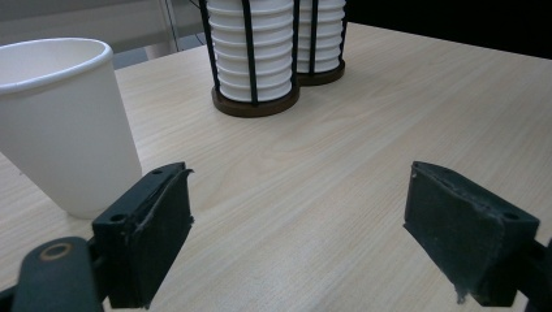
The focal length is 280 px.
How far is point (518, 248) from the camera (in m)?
0.062
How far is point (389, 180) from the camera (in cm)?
22.6
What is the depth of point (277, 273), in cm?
16.7
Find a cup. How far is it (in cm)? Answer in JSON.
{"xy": [68, 143], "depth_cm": 16.1}
